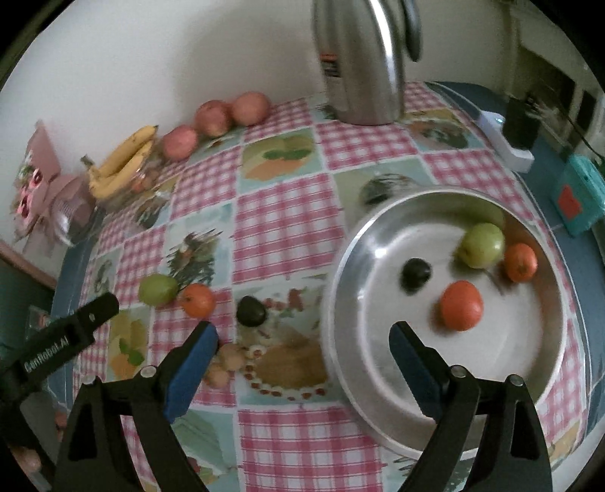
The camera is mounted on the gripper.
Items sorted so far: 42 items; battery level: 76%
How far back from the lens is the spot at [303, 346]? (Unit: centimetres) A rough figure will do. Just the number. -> 19
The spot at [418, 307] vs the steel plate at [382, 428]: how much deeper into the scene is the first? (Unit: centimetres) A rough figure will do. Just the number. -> 6
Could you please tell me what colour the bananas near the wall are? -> The bananas are yellow.
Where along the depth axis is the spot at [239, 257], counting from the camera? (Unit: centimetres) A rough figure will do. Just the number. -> 25
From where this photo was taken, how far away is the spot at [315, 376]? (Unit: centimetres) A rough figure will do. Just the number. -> 18
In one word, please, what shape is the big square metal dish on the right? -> Round
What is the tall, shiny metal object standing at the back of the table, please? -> A metal jug or flask.
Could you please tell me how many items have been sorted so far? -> So far, 42 items have been sorted.
